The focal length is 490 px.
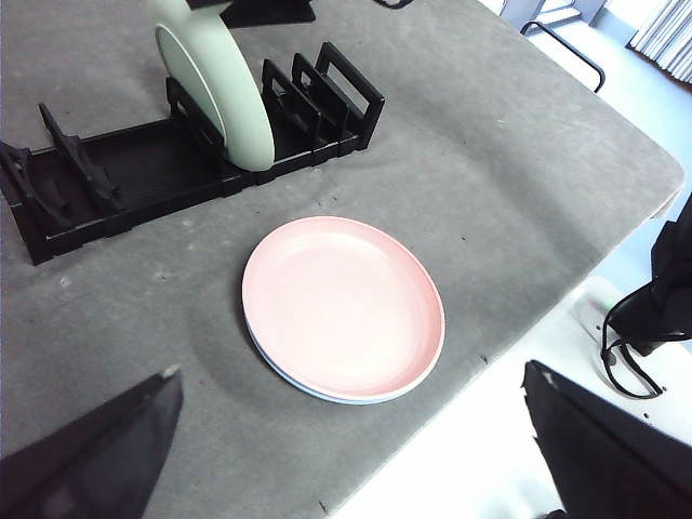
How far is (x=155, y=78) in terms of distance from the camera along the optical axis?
2.029ft

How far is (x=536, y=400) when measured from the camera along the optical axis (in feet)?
0.371

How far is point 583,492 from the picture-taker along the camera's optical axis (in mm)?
97

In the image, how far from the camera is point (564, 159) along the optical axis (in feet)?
2.525

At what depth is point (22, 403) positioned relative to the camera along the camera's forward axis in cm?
37.1

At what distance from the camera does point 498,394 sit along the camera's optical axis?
1.629ft

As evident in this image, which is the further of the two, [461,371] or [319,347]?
[461,371]

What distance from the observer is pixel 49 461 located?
0.264 feet

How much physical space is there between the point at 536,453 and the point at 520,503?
0.174 feet

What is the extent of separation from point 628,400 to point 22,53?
80.0cm

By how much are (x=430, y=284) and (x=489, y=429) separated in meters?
0.151

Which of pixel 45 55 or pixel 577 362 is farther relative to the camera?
pixel 45 55

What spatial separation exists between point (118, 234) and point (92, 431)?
43.0cm

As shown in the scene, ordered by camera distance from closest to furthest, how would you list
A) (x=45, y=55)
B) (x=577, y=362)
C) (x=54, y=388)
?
(x=54, y=388) → (x=577, y=362) → (x=45, y=55)

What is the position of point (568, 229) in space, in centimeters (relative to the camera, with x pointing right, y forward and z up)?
(29.2, 67.3, 4.1)

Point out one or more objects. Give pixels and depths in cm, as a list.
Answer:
- pale floor (637, 75): 302.2 cm

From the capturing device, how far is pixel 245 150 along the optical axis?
0.463 meters

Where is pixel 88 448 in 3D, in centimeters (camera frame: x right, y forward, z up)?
(-4.6, 8.6, -3.3)
